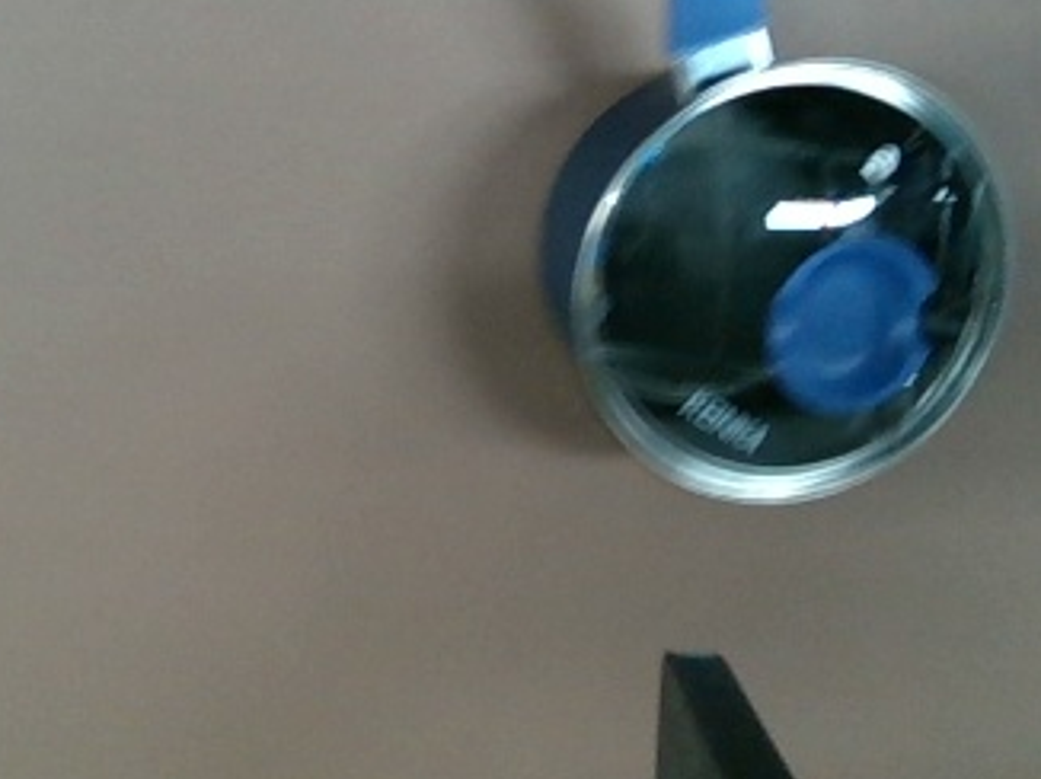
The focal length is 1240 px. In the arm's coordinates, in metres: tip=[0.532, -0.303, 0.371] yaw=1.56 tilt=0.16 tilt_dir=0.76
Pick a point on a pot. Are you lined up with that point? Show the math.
Pot: at (787, 282)
Spot straight below the gripper: (251, 225)
Error right in the picture ≈ 0.181 m
Error up in the picture ≈ -0.005 m
Picture right, in the arm's axes = (cos(yaw), sin(yaw)) = (cos(1.56), sin(1.56)) = (0.011, 1.000)
Picture up, in the arm's axes = (-sin(yaw), cos(yaw)) = (-1.000, 0.011)
Move = error right × picture right + error up × picture up = 0.181 × (0.011, 1.000) + (-0.005) × (-1.000, 0.011) = (0.007, 0.181) m
Target = tip + move = (0.532, -0.303) + (0.007, 0.181) = (0.539, -0.122) m
Length of the move = √(0.007² + 0.181²) = 0.181 m
Lined up (within 0.02 m)? 0.181 ≥ 0.02, so no
